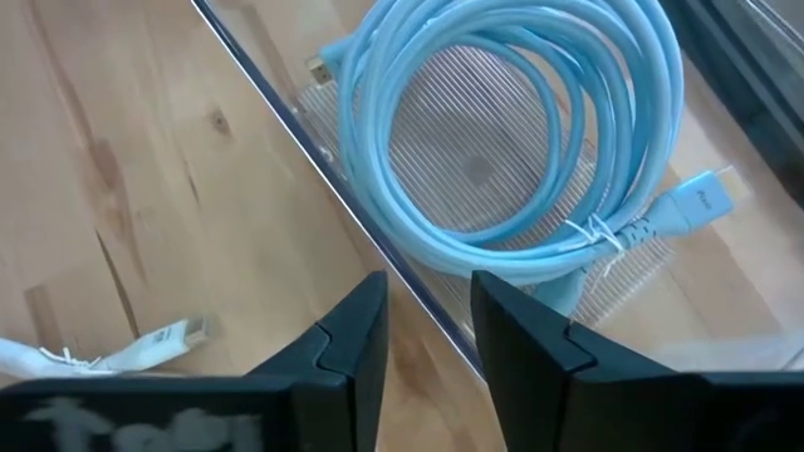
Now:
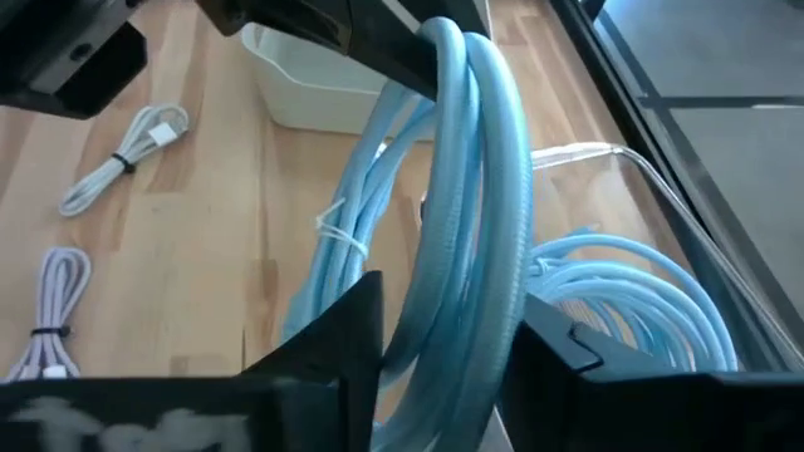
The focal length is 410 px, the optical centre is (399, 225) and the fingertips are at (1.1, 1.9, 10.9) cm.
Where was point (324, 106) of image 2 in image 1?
out of view
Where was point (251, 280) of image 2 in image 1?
[84, 170]
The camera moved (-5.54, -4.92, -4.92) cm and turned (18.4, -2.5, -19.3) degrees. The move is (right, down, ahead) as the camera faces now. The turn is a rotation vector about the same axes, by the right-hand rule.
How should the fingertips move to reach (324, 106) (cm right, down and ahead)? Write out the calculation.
Same point in image 1: out of view, so can't triangulate
Depth ~ 33.4 cm
Right of the camera = (x - centre x) * depth / focal length = (324 - 399) * 33.4 / 410 = -6.1 cm
Down from the camera = (y - centre y) * depth / focal length = (106 - 225) * 33.4 / 410 = -9.7 cm
Offset = (right, down, depth) - fingertips = (-6.1, -9.7, 33.4) - (1.1, 1.9, 10.9) = (-7.2, -11.6, 22.5) cm
Would closing now pinch that exact spot? no
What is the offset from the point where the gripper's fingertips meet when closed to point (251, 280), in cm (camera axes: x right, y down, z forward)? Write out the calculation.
Same point in image 1: (84, 170)
Lens distortion: small
With the camera's turn undone = (84, 170) rotated by (-18.4, 2.5, 19.3) degrees = (132, 207)
Shift in x = 132 - 251 = -119 px
Pixels from centre = 132 - 399 = -267 px
Depth = (focal length * move right - pixels from centre * move ahead) / shift = (410 * (-5.54) - (-267) * (-4.92)) / (-119) = (-2271.4 - 1313.64) / (-119) = -3585.04 / (-119) = 30.1 cm
Right of the camera = (x - centre x) * depth / focal length = (251 - 399) * 30.1 / 410 = -10.9 cm
Down from the camera = (y - centre y) * depth / focal length = (280 - 225) * 30.1 / 410 = 4.0 cm
Offset = (right, down, depth) - fingertips = (-10.9, 4.0, 30.1) - (1.1, 1.9, 10.9) = (-12.0, 2.1, 19.2) cm
Would closing now pinch that exact spot? no
